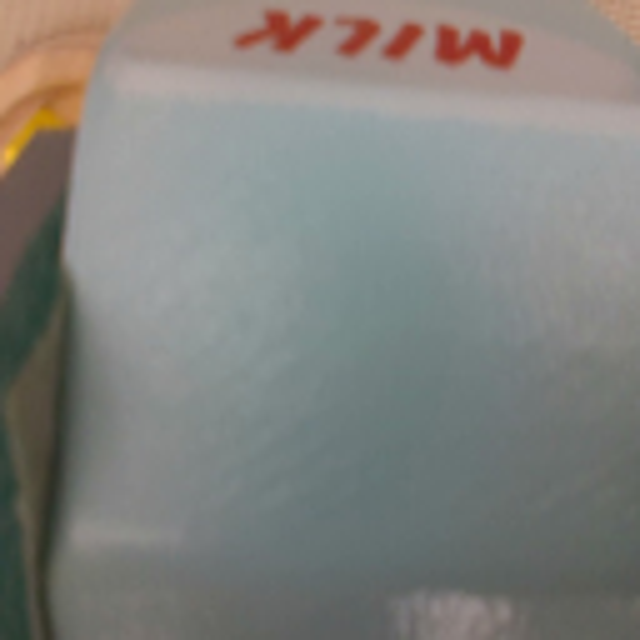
Point x=72, y=22 — depth? I need it in centimetres. Answer: 20.1 cm.
